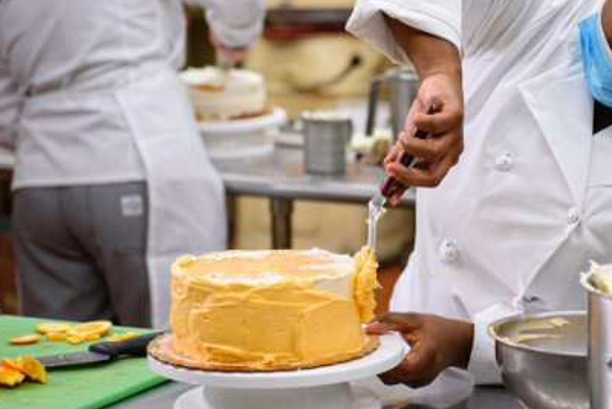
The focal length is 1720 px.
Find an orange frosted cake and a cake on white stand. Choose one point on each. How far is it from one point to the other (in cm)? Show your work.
Orange frosted cake: pixel (271, 307), depth ~ 192.9 cm
Cake on white stand: pixel (280, 399), depth ~ 197.6 cm
Difference in the image plane ~ 10.9 cm
Depth difference = 197.6 - 192.9 = 4.7 cm
Total distance = sqrt(difference in the image plane**2 + depth difference**2) = sqrt(10.9**2 + 4.7**2) = 11.9 cm
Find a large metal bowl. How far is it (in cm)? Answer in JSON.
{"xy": [546, 366], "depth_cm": 189.1}
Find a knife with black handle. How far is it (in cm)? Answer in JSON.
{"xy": [101, 351], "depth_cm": 219.9}
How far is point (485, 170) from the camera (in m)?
2.297
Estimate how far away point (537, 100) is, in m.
2.284
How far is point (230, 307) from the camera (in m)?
1.929
